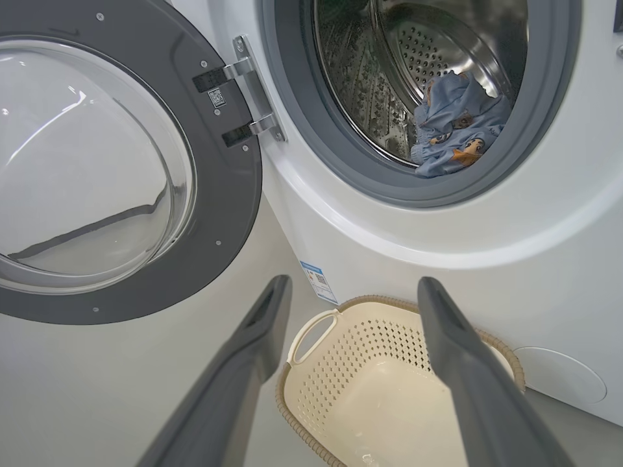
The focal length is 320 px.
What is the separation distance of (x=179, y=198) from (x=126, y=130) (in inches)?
3.87

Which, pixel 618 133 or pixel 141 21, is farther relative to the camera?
pixel 141 21

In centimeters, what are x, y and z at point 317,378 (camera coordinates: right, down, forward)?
(1.1, 21.8, 47.3)

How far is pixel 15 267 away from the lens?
0.39 m

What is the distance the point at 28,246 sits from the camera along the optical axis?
38.8 cm

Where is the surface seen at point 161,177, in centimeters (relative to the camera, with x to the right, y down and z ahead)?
(-18.4, -7.0, 41.3)

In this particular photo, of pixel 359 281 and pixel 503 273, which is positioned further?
pixel 359 281

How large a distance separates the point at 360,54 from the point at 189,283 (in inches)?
18.53

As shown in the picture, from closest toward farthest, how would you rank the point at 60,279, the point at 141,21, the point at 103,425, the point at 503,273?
the point at 503,273 < the point at 141,21 < the point at 60,279 < the point at 103,425

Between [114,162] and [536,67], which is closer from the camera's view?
[536,67]

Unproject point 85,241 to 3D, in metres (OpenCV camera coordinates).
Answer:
(-0.274, 0.010, 0.410)

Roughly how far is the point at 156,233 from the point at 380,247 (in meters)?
0.30

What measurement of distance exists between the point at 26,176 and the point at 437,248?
473mm

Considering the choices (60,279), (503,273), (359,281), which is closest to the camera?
(503,273)

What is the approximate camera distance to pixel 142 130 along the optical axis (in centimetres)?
38.5

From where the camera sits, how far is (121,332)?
34.88 inches

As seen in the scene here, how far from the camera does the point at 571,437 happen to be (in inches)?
13.07

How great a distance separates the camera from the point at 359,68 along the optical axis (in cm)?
53.6

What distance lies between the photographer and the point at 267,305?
8.9 cm

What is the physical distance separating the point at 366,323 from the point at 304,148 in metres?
0.29

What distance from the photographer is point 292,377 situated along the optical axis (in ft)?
1.44

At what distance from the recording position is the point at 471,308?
368 millimetres

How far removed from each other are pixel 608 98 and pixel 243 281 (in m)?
0.84
